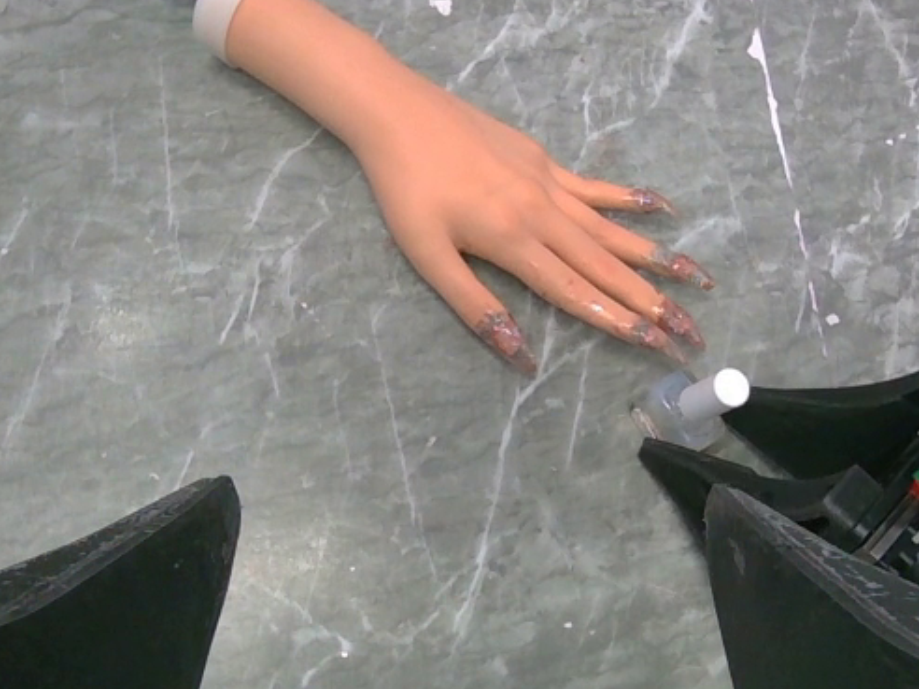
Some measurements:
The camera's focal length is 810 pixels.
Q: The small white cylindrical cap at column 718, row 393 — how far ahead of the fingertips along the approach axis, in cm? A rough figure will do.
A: 14 centimetres
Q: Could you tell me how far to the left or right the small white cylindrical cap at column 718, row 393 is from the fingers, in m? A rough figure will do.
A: right: 0.09 metres
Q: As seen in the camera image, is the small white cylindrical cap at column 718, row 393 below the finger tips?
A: no
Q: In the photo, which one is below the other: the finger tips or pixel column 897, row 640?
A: pixel column 897, row 640
